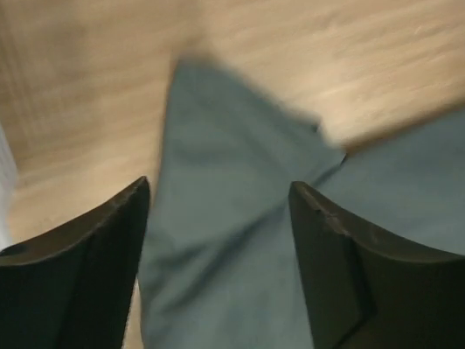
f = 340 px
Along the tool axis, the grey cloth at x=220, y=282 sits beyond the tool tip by 0.7in.
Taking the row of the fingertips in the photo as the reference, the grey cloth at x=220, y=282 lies below it.
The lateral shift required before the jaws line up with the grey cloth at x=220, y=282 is 0.2in left.
